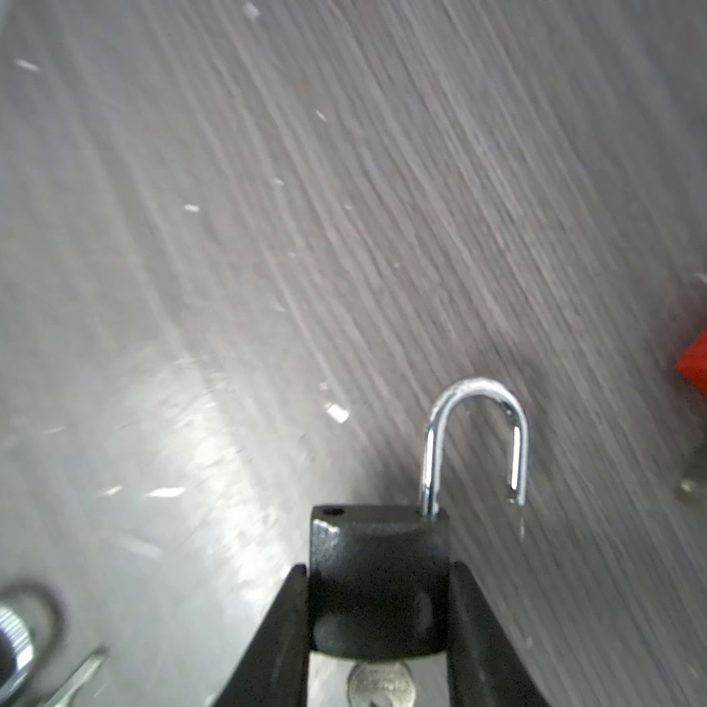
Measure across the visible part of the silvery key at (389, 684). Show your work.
Physical size: about 1.5 cm
Endpoints: (347, 684), (415, 684)
Size in the image = 415 - 347 = 68 px
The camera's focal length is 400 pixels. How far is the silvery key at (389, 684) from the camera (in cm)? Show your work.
Distance = focal length * physical size / size in the image = 400 * 1.5 / 68 = 8.8 cm
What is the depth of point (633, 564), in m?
0.112
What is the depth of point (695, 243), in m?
0.111
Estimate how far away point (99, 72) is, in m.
0.123
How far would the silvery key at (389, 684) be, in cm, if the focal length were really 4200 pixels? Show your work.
Distance = focal length * physical size / size in the image = 4200 * 1.5 / 68 = 92.6 cm
